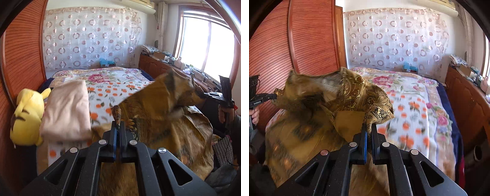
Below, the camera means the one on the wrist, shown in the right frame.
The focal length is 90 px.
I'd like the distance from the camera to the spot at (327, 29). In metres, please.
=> It's 0.852 metres away.
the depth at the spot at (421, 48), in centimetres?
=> About 141.3 centimetres.
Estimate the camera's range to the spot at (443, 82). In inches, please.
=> The depth is 60.8 inches.
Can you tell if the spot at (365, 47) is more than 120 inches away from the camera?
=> No
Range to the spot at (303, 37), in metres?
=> I'd estimate 0.615 metres.
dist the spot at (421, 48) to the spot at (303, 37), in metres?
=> Best guess: 1.929 metres.
